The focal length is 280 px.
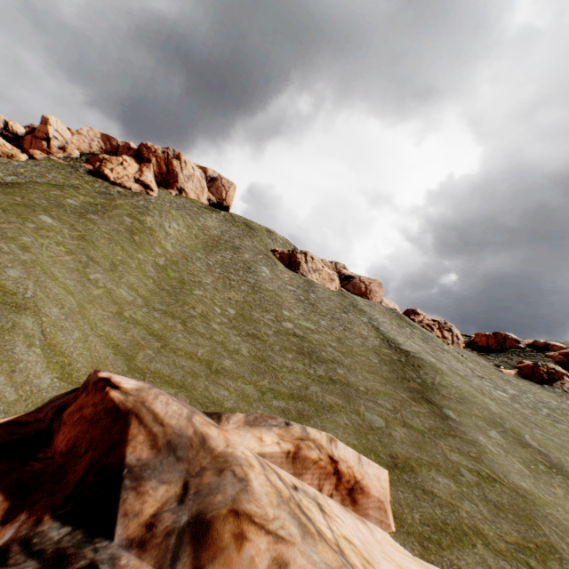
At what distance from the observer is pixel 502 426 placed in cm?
1955

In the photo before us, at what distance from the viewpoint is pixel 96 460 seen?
600 cm

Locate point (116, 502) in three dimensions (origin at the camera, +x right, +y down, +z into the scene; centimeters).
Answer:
(-311, 402, 525)

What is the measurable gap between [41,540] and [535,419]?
35.1m

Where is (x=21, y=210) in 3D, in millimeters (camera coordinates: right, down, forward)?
(-16781, -4742, 18172)

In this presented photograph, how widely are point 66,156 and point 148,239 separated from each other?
4836 centimetres

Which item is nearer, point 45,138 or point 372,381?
point 372,381

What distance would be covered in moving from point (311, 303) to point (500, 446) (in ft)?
81.5

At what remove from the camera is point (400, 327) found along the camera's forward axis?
41.9 m

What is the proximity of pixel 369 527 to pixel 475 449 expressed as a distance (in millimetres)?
10420

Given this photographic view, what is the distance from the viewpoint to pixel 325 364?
21625 millimetres

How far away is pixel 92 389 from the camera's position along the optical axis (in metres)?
7.06

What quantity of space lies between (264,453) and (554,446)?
23472mm

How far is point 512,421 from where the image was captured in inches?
816

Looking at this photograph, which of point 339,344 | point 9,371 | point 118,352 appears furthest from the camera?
point 339,344

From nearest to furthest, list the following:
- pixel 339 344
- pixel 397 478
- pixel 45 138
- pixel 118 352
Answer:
pixel 397 478
pixel 118 352
pixel 339 344
pixel 45 138

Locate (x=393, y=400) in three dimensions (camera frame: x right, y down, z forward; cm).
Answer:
(719, 766, 1878)

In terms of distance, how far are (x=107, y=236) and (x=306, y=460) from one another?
22.6 meters

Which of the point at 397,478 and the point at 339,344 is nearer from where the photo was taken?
the point at 397,478

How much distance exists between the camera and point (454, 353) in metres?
41.1

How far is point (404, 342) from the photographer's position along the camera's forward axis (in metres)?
32.1

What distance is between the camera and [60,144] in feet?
197

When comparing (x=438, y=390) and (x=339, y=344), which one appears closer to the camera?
(x=438, y=390)
